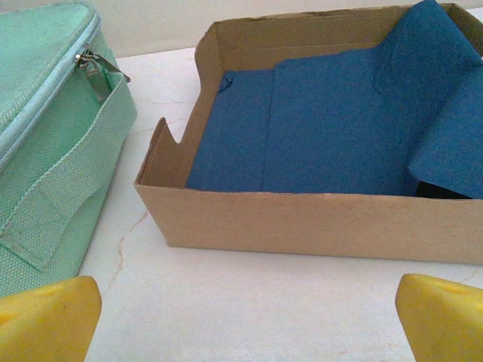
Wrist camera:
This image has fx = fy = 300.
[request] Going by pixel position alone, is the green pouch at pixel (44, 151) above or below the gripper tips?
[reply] above
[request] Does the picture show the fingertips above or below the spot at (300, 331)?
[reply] above
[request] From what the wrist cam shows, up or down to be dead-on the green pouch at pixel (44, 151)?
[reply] up
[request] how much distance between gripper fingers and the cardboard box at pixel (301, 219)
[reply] 5.6 centimetres
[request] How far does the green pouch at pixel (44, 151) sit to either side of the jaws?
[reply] left 10.5 centimetres
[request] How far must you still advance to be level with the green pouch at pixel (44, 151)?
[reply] 7.5 centimetres
